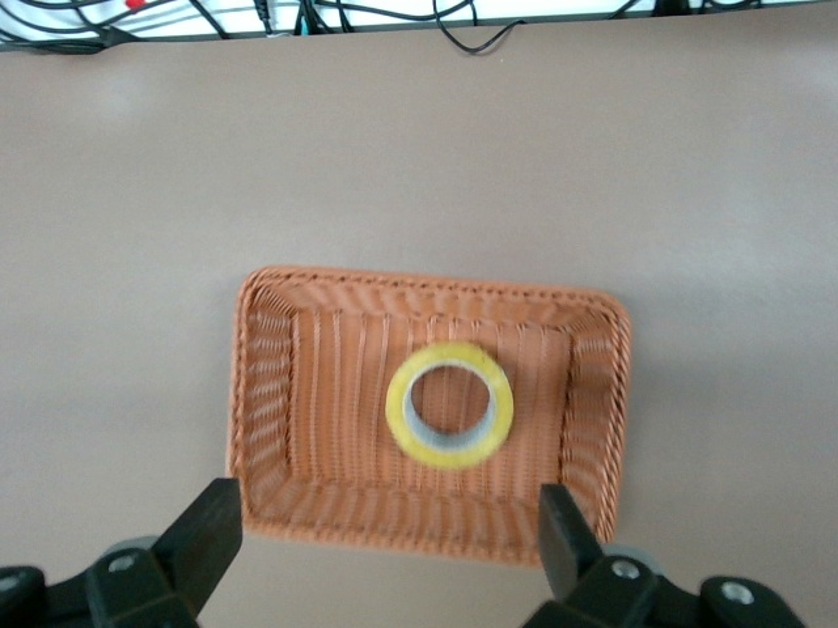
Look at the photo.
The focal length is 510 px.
Question: How far off is the tape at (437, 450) from the hand's fingertips?
Answer: 0.298 metres

Question: Say how far the tool tip is from the brown basket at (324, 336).
Answer: 0.354 metres

